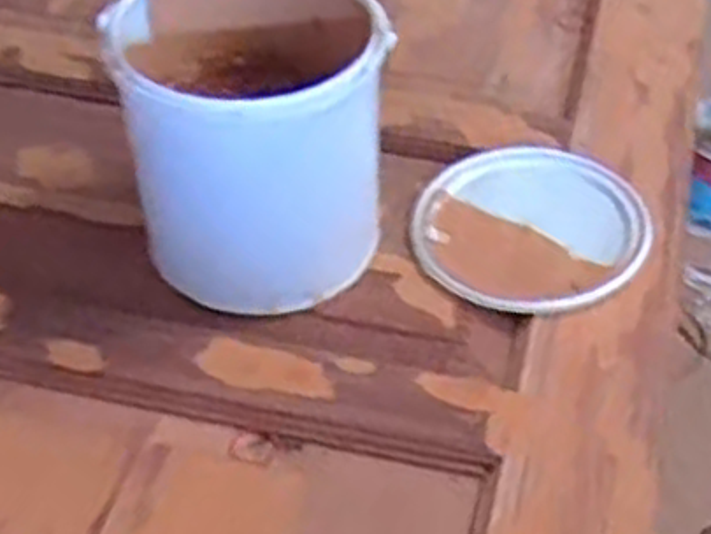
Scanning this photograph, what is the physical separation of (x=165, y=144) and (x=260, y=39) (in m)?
0.149

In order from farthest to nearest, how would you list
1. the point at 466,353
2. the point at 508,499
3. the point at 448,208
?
the point at 448,208 → the point at 466,353 → the point at 508,499

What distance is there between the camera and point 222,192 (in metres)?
0.761

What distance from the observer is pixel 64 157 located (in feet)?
3.203

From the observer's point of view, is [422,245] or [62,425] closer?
[62,425]

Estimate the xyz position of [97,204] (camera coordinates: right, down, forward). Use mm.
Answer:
(-209, -50, 937)

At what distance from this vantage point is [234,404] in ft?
2.538

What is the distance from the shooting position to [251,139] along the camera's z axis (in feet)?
2.389

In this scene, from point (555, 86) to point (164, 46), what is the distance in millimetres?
363

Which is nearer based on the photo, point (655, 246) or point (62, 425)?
point (62, 425)

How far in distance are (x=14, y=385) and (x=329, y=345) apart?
8.63 inches

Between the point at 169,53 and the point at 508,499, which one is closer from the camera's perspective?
the point at 508,499

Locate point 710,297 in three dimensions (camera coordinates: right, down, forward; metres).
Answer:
(0.650, 0.056, 2.066)

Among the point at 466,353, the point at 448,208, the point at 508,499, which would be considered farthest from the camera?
the point at 448,208

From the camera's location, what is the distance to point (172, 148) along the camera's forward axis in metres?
0.746

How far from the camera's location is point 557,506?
0.708 metres

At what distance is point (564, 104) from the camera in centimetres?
101.5

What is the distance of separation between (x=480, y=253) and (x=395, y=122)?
175 millimetres

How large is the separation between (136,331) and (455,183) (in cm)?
28.2

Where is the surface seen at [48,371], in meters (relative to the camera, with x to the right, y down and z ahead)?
(-0.214, 0.073, 0.801)

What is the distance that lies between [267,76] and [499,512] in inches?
14.81

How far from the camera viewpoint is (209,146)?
730mm

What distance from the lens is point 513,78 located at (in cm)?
102.9
